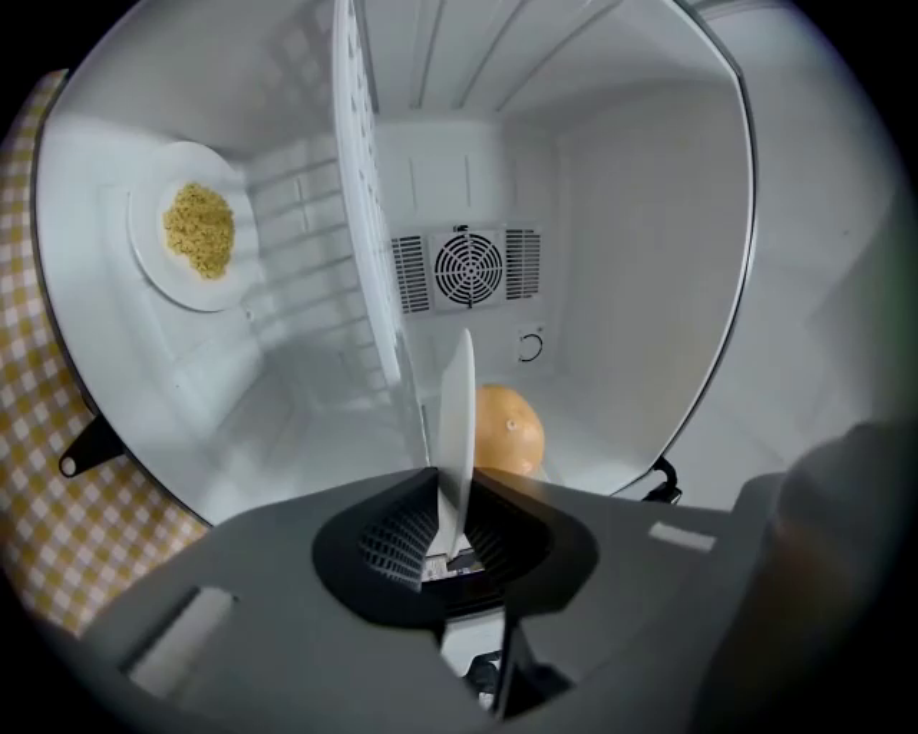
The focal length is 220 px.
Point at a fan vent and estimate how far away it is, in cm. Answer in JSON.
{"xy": [465, 267], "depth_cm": 23.0}
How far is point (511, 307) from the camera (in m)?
0.272
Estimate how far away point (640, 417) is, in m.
0.187
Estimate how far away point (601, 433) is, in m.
0.224
